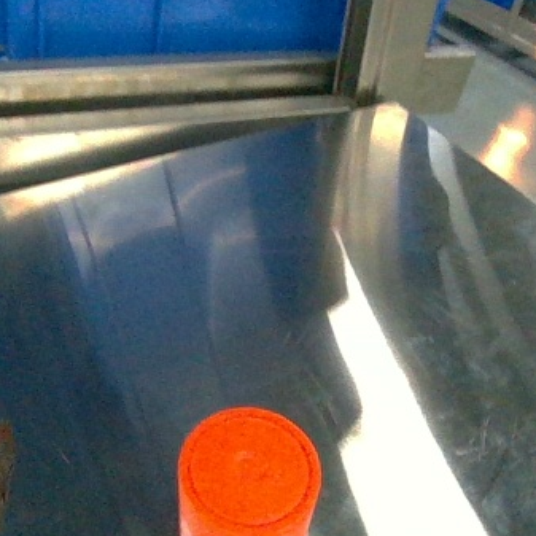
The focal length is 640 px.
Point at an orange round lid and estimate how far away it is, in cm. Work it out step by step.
Position in the image: (250, 463)
Endpoints: (184, 445), (317, 489)
Size in the image = sqrt((317 - 184)**2 + (489 - 445)**2) = 140 px
Actual size ~ 4.9 cm
Depth = focal length * actual size / size in the image = 640 * 4.9 / 140 = 22.4 cm
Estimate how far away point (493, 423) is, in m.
0.34
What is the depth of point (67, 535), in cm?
29.2
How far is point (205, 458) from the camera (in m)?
0.23
